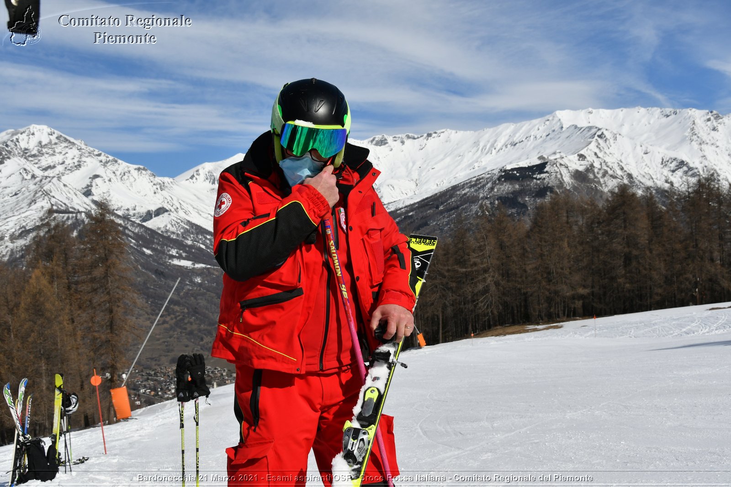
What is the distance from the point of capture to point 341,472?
2.29m

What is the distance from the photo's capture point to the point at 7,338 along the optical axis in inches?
1251

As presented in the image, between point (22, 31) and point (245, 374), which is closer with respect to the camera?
point (245, 374)

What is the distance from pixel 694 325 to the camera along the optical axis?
25984 millimetres

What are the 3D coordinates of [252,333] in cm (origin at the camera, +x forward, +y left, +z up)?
(233, 48, -39)

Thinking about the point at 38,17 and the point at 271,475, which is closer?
the point at 271,475

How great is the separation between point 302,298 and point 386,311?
1.40 ft

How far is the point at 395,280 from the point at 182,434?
4704mm

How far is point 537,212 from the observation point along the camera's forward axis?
5362 cm

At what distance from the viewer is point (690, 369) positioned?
10320 millimetres

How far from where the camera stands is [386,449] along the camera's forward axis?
2670mm

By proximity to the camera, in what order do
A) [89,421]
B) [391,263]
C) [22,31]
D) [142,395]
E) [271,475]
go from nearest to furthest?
[271,475]
[391,263]
[22,31]
[89,421]
[142,395]

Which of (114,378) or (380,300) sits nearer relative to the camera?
(380,300)

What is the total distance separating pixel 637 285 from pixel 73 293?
44.4 metres

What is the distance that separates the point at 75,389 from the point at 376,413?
34939mm

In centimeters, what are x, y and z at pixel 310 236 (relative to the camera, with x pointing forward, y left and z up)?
(250, 25, 3)

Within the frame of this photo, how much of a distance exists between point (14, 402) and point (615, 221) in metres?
48.4

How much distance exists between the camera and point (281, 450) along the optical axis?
230cm

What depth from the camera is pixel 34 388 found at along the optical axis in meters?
30.6

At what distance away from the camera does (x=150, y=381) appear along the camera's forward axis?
75188mm

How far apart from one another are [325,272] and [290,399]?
1.93 feet

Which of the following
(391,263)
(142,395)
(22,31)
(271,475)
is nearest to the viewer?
(271,475)

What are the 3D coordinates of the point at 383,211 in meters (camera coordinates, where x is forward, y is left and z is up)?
(2.81, -0.09, 0.16)
